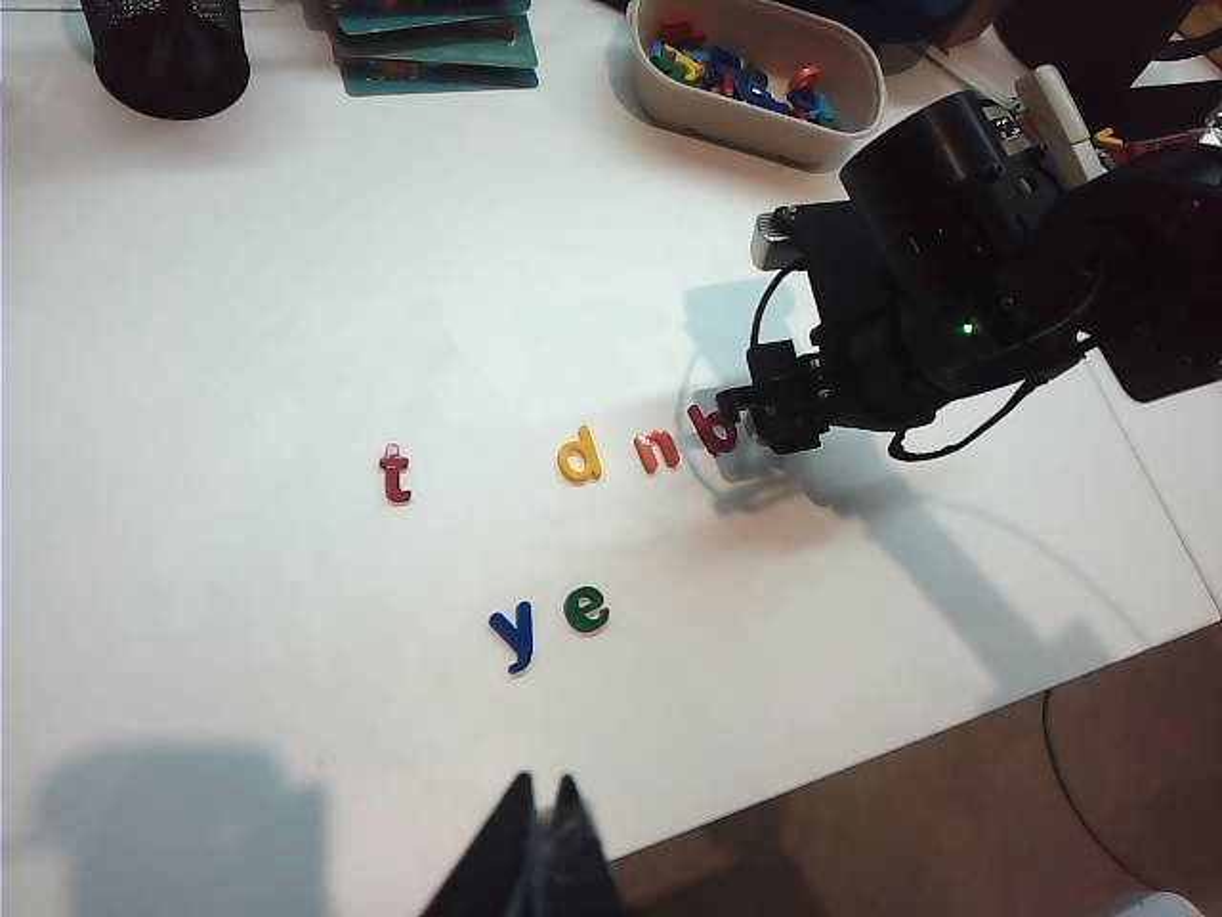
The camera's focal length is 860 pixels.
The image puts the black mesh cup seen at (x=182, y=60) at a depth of 19.6 inches.
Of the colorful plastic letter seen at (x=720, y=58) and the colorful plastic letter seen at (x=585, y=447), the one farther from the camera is the colorful plastic letter seen at (x=720, y=58).
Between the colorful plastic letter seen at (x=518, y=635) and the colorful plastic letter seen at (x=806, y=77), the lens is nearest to the colorful plastic letter seen at (x=518, y=635).
